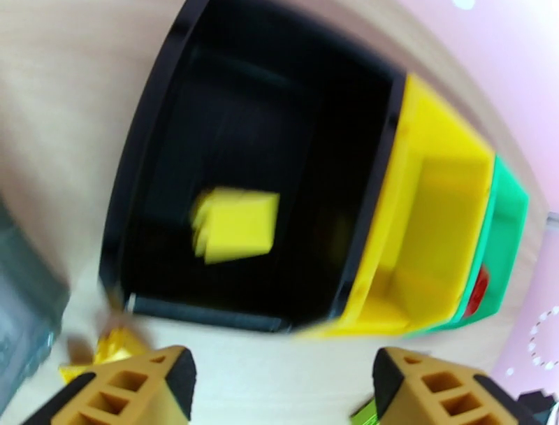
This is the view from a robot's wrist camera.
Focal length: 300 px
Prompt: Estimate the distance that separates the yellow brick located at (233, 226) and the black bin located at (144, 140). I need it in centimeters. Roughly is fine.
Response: 8

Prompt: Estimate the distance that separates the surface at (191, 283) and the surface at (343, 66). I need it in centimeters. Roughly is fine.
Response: 16

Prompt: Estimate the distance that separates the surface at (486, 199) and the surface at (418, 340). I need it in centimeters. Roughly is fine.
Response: 21

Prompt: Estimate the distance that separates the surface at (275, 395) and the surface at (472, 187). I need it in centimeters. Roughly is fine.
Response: 25

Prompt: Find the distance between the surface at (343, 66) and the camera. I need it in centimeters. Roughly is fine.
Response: 14

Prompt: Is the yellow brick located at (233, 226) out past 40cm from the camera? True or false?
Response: False

